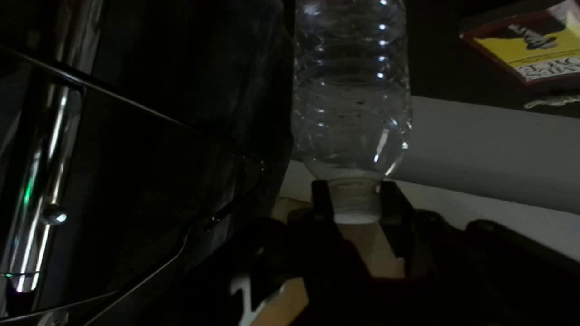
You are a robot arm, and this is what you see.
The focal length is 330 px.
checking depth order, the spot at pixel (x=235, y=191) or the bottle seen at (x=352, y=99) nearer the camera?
The bottle seen at (x=352, y=99)
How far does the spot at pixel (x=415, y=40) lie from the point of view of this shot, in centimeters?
44.4 centimeters
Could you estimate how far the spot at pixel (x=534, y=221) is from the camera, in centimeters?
78.0 centimeters
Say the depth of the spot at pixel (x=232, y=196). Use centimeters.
34.3 centimeters
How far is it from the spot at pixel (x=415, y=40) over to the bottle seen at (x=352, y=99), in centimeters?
34.5 centimeters
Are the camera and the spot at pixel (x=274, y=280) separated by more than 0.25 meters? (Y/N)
N
